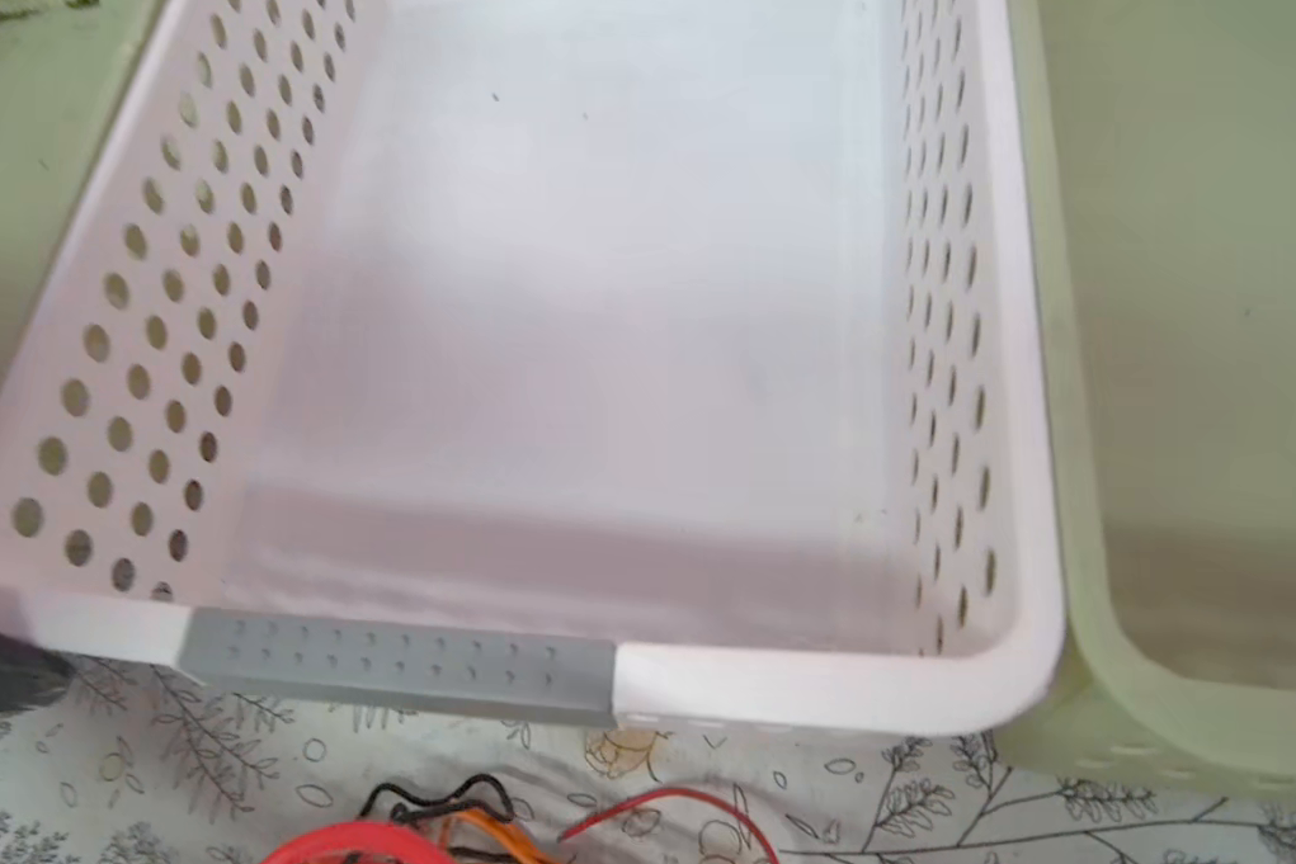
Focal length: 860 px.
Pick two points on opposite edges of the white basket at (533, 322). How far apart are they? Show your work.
Actual size ~ 20.7 cm
Edge pixels: (56, 264), (1030, 264)
Size in pixels = 1030 - 56 = 974 px
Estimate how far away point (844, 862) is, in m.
0.194
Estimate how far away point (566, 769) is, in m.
0.216
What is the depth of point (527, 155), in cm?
29.9
